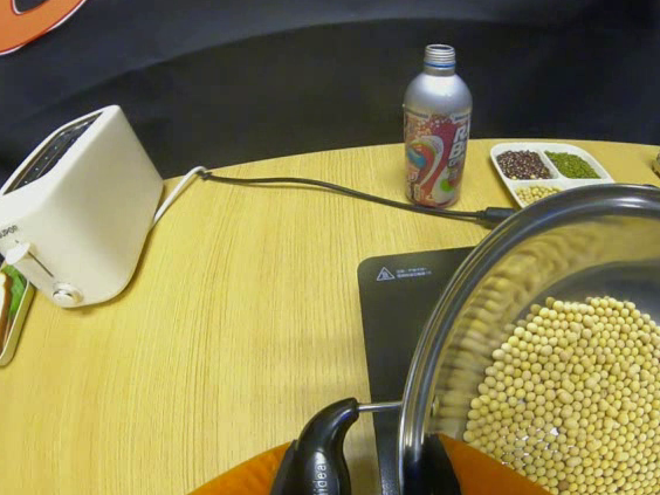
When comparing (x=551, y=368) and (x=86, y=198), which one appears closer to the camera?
(x=551, y=368)

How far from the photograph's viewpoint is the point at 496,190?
0.308 m

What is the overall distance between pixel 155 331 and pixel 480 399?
225 mm

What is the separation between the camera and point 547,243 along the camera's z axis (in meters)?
0.163

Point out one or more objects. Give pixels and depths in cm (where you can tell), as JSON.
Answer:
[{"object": "divided dish", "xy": [549, 167], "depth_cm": 30.3}, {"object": "induction cooktop", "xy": [397, 306]}, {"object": "bottle", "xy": [437, 138], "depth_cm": 24.2}, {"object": "pot", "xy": [613, 376], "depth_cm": 15.2}, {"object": "table", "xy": [215, 329], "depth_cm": 24.5}, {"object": "cable", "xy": [370, 197]}]

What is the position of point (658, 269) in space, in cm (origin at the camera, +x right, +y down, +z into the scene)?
(19.4, 0.8, 16.0)

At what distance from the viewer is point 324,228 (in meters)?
0.299

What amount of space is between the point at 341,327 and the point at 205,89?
1.250 feet

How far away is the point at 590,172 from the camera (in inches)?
11.45

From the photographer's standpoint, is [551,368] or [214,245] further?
[214,245]

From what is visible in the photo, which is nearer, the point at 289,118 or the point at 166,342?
the point at 166,342

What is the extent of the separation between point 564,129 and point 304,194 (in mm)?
402

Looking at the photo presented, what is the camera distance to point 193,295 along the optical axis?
270 mm

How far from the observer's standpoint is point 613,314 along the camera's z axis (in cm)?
17.3

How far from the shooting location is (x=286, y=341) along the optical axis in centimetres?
23.1

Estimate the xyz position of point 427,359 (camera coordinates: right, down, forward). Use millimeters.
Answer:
(36, 47, 130)

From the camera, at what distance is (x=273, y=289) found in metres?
0.263

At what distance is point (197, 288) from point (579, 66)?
55.1 cm
